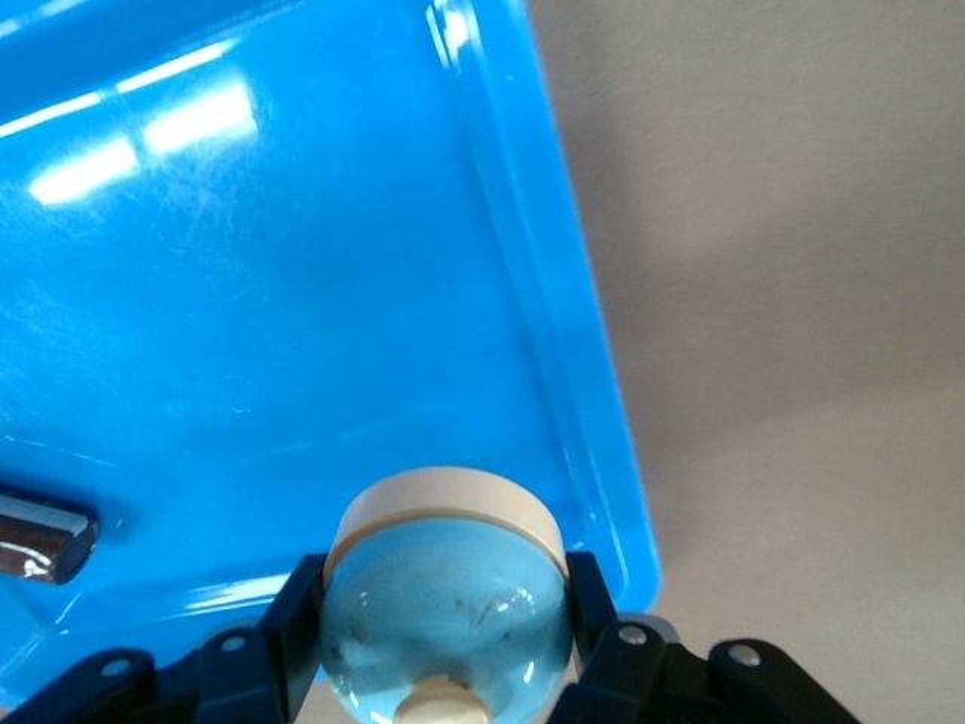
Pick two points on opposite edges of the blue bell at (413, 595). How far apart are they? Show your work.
Physical span ~ 5.2 cm
Endpoints: (324, 595), (567, 595)
Apparent span = 567 - 324 = 243 px
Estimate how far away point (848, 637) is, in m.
0.264
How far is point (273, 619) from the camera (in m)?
0.122
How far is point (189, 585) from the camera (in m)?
0.275
